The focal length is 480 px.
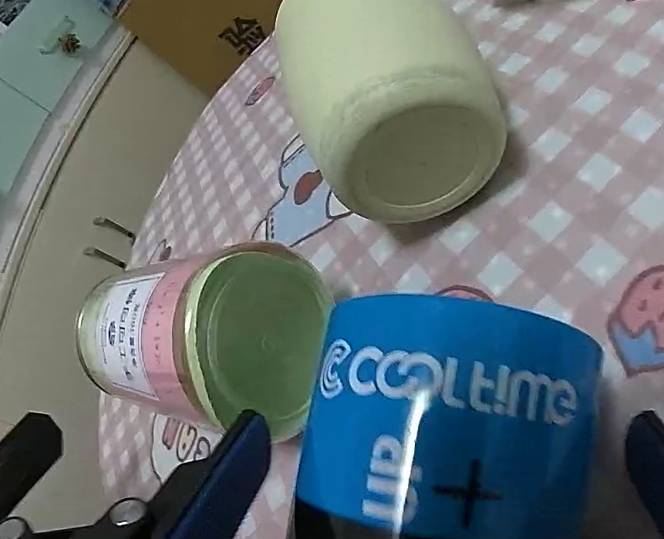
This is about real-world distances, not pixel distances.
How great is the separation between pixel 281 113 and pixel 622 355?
0.864ft

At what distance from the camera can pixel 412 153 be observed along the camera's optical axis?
14.0 cm

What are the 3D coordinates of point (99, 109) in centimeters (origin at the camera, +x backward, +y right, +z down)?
(-92.0, -52.8, -34.4)

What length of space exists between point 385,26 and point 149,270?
0.126 metres

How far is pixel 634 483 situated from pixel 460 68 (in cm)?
12.2

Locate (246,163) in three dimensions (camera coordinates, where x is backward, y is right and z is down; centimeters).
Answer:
(-31.1, -5.9, -7.0)

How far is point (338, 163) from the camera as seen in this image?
0.461 ft

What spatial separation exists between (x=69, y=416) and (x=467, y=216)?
0.817 meters

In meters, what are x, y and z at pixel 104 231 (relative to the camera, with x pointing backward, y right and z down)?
(-0.883, -0.465, -0.077)

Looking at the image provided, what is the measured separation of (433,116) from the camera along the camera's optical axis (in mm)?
130

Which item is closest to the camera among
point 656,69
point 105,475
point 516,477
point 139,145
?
point 516,477

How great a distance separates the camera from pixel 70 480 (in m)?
0.690

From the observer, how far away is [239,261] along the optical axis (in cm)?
14.8

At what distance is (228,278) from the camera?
14.5 cm

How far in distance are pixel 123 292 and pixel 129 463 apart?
14.8cm

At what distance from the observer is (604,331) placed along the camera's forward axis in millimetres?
116

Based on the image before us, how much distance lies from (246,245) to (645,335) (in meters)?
0.123

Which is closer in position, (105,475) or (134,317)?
(134,317)

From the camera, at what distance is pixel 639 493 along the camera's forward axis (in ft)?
0.270

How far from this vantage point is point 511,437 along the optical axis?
74mm

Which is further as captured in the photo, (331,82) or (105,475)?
(105,475)

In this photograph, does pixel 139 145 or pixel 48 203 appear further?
pixel 139 145

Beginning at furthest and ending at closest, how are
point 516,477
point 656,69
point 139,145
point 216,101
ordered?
point 139,145 → point 216,101 → point 656,69 → point 516,477
